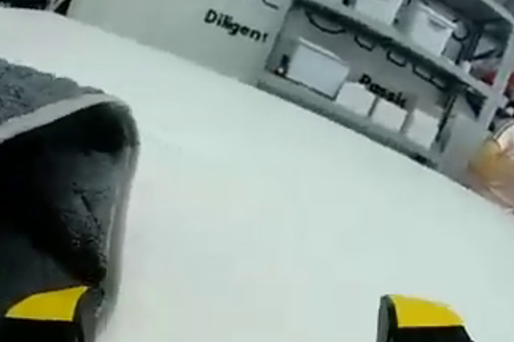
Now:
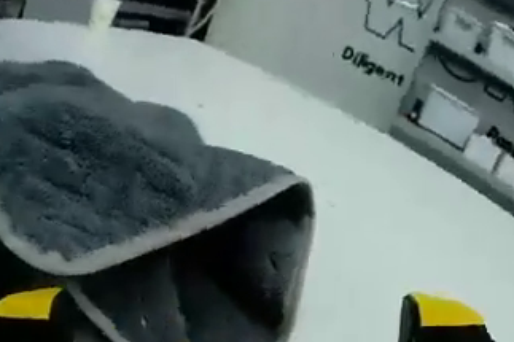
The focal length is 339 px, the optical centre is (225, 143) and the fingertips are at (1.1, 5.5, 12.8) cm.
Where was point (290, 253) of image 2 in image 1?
[103, 190]
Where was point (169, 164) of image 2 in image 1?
out of view
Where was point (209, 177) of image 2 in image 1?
out of view
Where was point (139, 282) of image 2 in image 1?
out of view
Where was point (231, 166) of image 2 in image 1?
[16, 78]
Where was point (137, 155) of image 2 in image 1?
out of view
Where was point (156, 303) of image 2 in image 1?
out of view
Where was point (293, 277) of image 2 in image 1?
[110, 219]
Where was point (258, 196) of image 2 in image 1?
[49, 114]
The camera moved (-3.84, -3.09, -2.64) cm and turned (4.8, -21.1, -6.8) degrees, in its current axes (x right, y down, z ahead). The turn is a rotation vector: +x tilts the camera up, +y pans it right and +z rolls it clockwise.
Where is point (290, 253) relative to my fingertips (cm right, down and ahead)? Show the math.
Same point in image 1: (103, 190)
Lens distortion: too large to triangulate
Depth by eye ≈ 18.7 cm
Right of the camera ≈ 3.8 cm
Down from the camera ≈ 6.4 cm
Offset = (right, down, depth) - fingertips = (3.8, 6.4, 18.7) - (1.1, 5.5, 12.8) = (2.7, 0.9, 5.9) cm
Between the fingers? no
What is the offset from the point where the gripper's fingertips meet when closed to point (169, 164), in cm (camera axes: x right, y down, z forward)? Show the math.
Same point in image 1: out of view, so can't triangulate
Depth by eye ≈ 14.5 cm
Right of the camera = (x - centre x) * depth / focal length = (169 - 225) * 14.5 / 339 = -2.4 cm
Down from the camera = (y - centre y) * depth / focal length = (164 - 143) * 14.5 / 339 = 0.9 cm
Offset = (right, down, depth) - fingertips = (-2.4, 0.9, 14.5) - (1.1, 5.5, 12.8) = (-3.5, -4.6, 1.7) cm
Between the fingers? no
